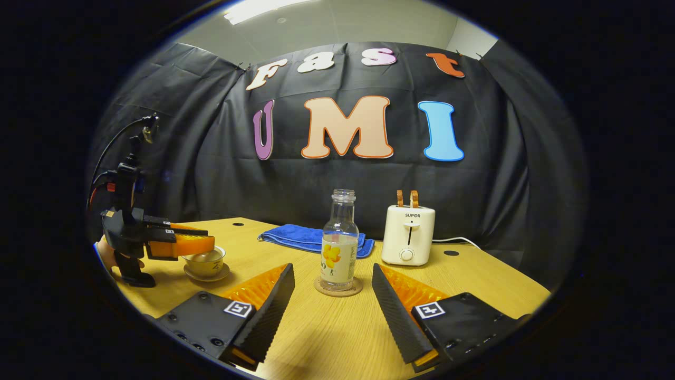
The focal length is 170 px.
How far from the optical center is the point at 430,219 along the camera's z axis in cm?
32.4

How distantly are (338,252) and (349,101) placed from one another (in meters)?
0.63

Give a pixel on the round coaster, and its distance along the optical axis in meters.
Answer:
(353, 290), 0.240 meters

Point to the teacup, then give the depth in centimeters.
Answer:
(204,262), 17.2 centimeters

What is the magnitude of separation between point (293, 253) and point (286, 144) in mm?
507

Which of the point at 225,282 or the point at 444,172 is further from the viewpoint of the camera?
the point at 444,172

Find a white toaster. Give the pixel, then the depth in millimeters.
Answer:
(407, 235), 338 millimeters

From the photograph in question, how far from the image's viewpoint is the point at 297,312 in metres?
0.17

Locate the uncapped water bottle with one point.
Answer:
(338,248)

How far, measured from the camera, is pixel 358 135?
57.9cm

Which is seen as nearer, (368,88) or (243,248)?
(243,248)

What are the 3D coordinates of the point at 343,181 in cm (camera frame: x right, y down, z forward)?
(2.0, -5.3, 60.7)

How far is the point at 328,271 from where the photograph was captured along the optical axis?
9.28 inches

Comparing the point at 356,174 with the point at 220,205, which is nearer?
the point at 356,174

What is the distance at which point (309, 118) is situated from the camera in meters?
0.63

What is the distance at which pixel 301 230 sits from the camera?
1.880 ft

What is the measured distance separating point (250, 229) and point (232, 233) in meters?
0.10

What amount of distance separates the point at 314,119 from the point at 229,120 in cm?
56.3

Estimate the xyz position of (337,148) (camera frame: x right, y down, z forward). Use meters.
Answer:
(0.001, -0.195, 0.603)

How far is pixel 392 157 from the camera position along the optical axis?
549 mm

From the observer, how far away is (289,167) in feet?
2.20
